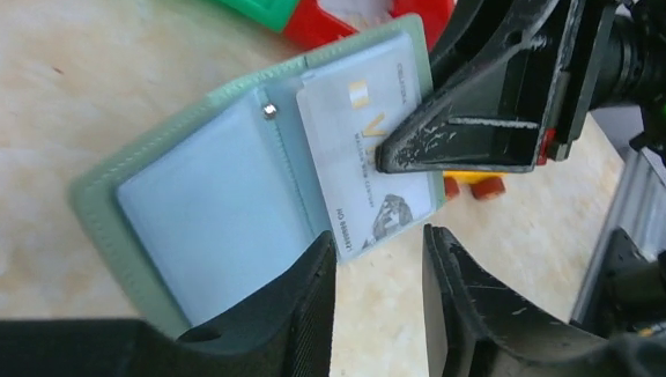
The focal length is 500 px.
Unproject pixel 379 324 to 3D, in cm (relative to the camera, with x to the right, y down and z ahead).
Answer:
(3.2, 9.1, 33.7)

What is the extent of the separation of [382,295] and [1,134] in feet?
0.774

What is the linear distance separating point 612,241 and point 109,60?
533mm

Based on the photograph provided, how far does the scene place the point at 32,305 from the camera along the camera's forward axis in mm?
238

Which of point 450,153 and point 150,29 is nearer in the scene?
point 450,153

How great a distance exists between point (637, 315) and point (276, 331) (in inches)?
20.32

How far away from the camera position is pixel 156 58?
1.048ft

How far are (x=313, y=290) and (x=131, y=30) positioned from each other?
0.272m

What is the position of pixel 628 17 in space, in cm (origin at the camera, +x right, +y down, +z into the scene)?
(16.4, -9.5, 25.7)

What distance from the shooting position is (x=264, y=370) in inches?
2.64

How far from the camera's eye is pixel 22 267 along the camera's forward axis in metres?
0.241

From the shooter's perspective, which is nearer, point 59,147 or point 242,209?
point 242,209

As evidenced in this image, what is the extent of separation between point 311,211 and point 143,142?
0.078m

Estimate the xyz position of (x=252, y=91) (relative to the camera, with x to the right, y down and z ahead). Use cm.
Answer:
(-2.9, -3.5, 18.5)

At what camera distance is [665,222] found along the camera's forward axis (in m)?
0.671

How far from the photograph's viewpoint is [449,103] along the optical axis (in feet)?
0.702

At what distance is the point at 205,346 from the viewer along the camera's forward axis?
0.072 meters

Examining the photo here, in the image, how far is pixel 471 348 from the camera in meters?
0.065

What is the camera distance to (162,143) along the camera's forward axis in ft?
0.513

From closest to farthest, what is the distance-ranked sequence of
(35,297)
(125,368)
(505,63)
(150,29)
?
(125,368) → (505,63) → (35,297) → (150,29)

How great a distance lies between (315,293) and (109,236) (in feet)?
0.251

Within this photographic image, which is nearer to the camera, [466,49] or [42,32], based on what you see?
[466,49]

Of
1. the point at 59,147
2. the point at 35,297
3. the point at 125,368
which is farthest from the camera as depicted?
the point at 59,147
